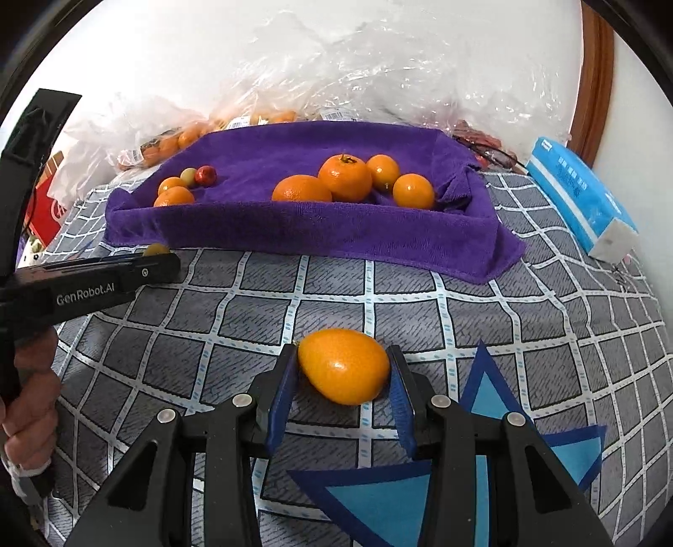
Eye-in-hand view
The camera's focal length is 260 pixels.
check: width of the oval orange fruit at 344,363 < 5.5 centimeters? Yes
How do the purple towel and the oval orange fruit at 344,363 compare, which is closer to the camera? oval orange fruit
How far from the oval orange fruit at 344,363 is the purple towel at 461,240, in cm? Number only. 10.4
